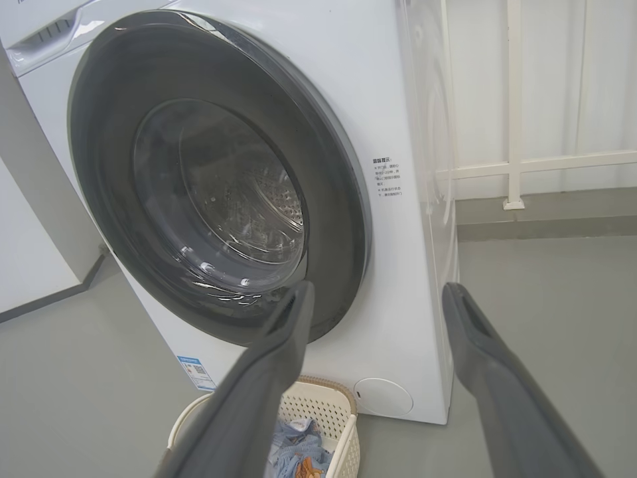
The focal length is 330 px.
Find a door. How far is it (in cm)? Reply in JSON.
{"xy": [335, 219], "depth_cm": 39.3}
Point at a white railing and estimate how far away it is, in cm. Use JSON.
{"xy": [607, 156], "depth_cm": 108.8}
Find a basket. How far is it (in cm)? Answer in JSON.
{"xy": [322, 411], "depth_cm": 60.9}
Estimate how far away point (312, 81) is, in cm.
35.4
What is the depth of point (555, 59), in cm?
102.9
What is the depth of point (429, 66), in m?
0.43
